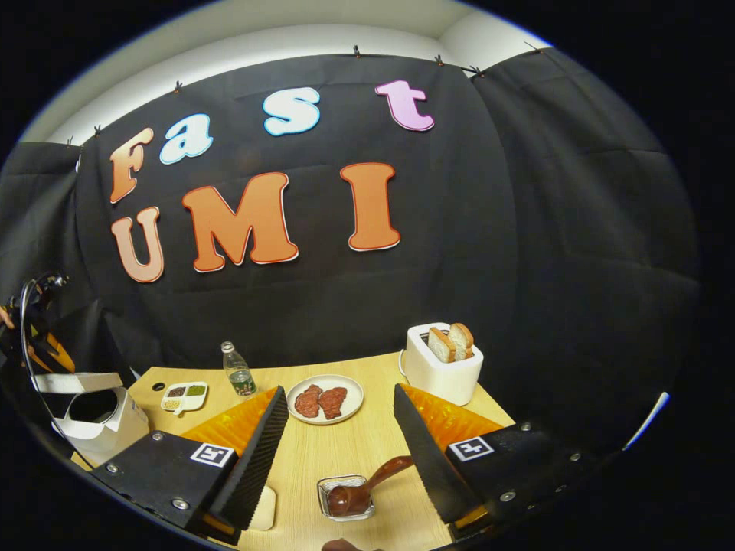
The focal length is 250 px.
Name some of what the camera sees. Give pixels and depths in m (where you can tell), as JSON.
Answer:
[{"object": "bench", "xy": [378, 436], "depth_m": 0.414}, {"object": "small clear container", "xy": [345, 497]}, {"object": "wooden spoon", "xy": [370, 482]}, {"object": "rice cooker", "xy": [91, 417]}]

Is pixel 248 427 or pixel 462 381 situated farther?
pixel 462 381

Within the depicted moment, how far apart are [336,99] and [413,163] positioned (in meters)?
0.357

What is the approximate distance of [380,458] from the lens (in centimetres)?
35.0

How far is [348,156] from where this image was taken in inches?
26.05

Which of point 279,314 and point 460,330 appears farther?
point 279,314

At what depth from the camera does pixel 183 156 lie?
1.804 feet

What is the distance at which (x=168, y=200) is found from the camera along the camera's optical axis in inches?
22.71

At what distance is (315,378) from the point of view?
2.043 ft

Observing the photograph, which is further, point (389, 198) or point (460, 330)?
point (389, 198)

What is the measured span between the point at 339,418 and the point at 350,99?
1.033m

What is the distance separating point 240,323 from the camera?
72.5 cm

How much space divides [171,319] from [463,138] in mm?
1295

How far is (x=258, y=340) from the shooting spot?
74.9 cm

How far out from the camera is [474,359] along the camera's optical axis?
1.438 ft

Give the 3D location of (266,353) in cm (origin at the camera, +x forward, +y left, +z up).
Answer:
(76.4, 34.5, -31.0)

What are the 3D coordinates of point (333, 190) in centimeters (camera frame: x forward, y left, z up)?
(67.9, 9.4, 28.6)

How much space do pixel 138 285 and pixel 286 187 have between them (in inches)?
27.52
